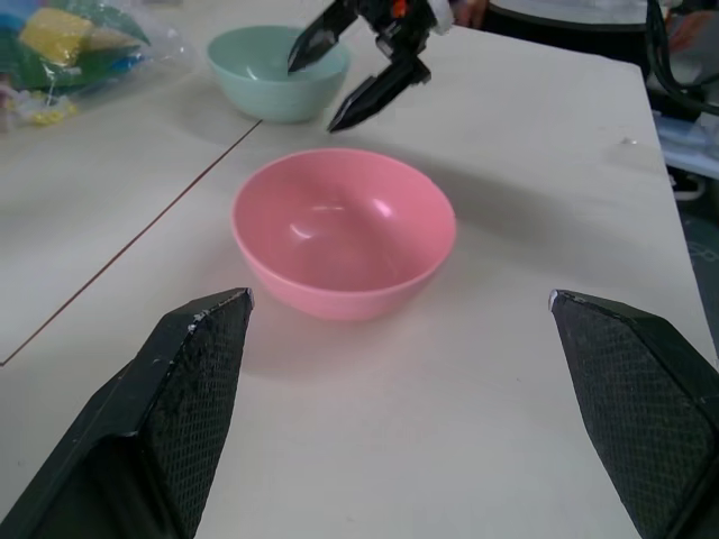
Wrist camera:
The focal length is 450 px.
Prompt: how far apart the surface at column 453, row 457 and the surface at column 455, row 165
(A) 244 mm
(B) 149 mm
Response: (A)

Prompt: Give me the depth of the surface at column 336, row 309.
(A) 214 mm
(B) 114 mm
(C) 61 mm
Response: (A)

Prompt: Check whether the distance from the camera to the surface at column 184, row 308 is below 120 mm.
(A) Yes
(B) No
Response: (A)

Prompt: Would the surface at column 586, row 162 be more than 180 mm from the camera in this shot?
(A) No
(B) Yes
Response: (B)

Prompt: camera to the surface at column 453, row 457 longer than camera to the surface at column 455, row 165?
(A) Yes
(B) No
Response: (B)

